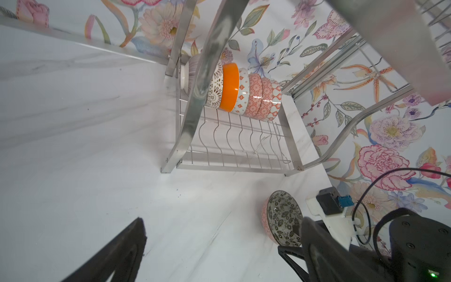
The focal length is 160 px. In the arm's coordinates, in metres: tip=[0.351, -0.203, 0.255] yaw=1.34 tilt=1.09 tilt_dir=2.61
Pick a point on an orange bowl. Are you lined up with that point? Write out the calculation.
Orange bowl: pixel (231, 84)
Where the gripper would land, going straight down: (153, 236)
Gap right in the image ≈ 0.091 m
Gap up in the image ≈ 0.281 m
Image right, in the arm's axes = (cos(yaw), sin(yaw)) = (cos(1.34), sin(1.34)) = (0.229, 0.973)
Image up, in the arm's axes = (-sin(yaw), cos(yaw)) = (-0.973, 0.229)
Move = gap right × image right + gap up × image up = 0.091 × (0.229, 0.973) + 0.281 × (-0.973, 0.229) = (-0.253, 0.153) m
Goal = tip + move = (0.351, -0.203) + (-0.253, 0.153) = (0.098, -0.050) m
Length of the move = √((-0.253)² + 0.153²) = 0.296 m
Lined up (within 0.02 m)? 0.296 ≥ 0.02, so no
